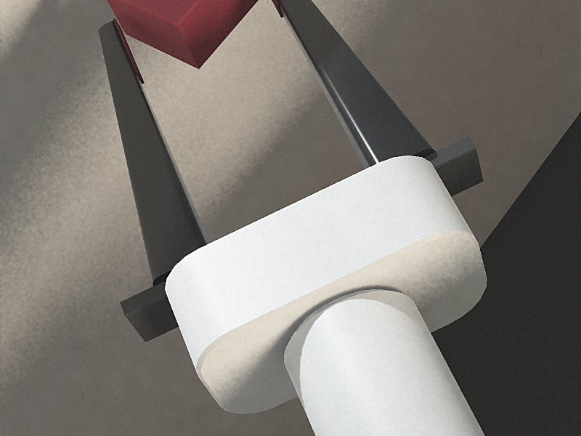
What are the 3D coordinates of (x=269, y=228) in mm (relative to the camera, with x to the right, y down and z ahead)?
(-6, 3, 379)

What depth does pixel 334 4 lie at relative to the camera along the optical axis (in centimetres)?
76.9

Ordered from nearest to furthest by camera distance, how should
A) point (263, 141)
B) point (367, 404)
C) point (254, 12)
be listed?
point (367, 404) → point (254, 12) → point (263, 141)

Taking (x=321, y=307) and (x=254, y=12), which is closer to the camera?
(x=321, y=307)

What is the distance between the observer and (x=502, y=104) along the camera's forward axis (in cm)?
127.7

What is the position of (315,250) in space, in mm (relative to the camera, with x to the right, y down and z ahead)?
(7, 9, 371)

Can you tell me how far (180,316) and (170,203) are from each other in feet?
0.159

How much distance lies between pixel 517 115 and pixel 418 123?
33.8 centimetres

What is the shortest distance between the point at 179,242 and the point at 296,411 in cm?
83.1

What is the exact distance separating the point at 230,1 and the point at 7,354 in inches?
10.12

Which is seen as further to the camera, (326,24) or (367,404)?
(326,24)

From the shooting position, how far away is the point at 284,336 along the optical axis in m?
0.375

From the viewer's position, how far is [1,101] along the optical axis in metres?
0.521

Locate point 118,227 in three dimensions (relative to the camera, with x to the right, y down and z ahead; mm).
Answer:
(-91, 5, 675)

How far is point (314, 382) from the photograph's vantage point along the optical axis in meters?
0.361

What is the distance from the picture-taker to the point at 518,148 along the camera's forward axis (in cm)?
145.8

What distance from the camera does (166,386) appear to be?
86.8 cm

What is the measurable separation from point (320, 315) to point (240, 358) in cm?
2.9

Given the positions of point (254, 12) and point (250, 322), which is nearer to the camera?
point (250, 322)

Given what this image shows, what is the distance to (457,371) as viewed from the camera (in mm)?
1490

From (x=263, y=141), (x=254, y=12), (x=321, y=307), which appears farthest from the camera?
(x=263, y=141)

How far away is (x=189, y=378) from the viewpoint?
0.900m
